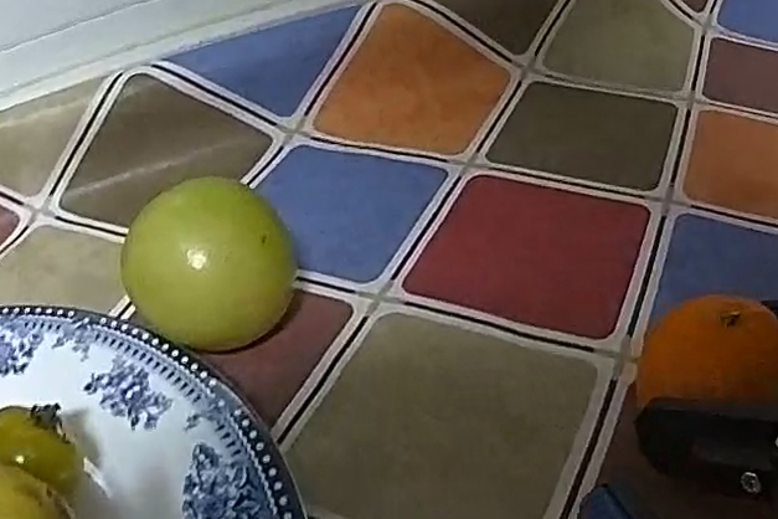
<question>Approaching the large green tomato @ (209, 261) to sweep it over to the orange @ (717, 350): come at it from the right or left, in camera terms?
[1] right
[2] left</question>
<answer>2</answer>
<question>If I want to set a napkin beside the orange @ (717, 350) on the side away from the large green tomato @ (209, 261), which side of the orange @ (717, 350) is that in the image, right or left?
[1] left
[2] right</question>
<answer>2</answer>
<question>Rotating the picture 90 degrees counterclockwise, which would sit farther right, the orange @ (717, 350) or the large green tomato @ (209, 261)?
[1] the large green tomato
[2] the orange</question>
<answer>2</answer>
